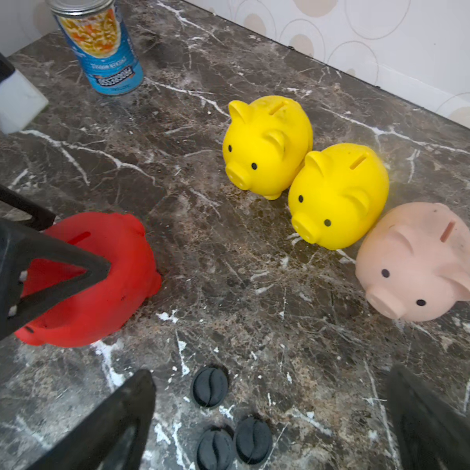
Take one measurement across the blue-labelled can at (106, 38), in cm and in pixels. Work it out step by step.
Actual size ≈ 7.8 cm
Edge pixels: (74, 52), (126, 30)
Apparent size = √((126 − 74)² + (52 − 30)²) = 56 px
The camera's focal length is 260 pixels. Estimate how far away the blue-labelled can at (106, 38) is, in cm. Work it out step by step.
Distance = focal length × actual size ÷ apparent size = 260 × 7.8 ÷ 56 = 36.2 cm
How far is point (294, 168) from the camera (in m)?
0.305
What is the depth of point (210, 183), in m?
0.367
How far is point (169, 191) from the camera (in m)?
0.358
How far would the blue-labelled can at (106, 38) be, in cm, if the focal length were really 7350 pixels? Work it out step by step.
Distance = focal length × actual size ÷ apparent size = 7350 × 7.8 ÷ 56 = 1023.8 cm
